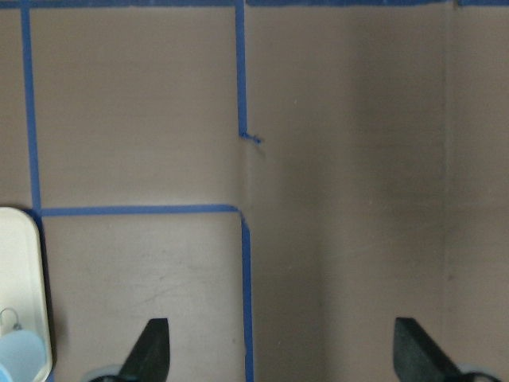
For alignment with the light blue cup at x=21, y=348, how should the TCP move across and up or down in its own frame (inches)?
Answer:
left: 10.7 in, down: 5.5 in
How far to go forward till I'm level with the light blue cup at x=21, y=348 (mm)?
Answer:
about 232 mm
